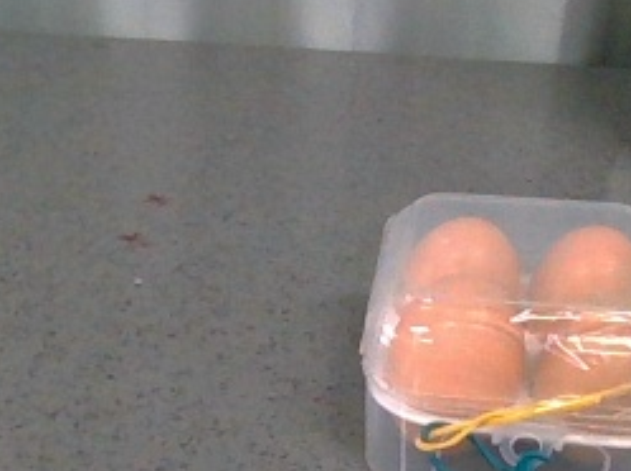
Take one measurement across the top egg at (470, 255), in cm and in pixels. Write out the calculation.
Physical size ≈ 3.4 cm
Opposite edges: (415, 253), (519, 258)
Size in pixels = sqrt((519 - 415)^2 + (258 - 253)^2) = 104 px
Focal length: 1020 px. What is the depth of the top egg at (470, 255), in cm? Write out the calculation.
Depth = focal length * physical size / size in pixels = 1020 * 3.4 / 104 = 33.3 cm
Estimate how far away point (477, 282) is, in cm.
31.2
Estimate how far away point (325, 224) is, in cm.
48.5
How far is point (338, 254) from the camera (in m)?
0.459
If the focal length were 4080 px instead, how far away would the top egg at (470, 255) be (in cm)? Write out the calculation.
Depth = focal length * physical size / size in pixels = 4080 * 3.4 / 104 = 133.4 cm
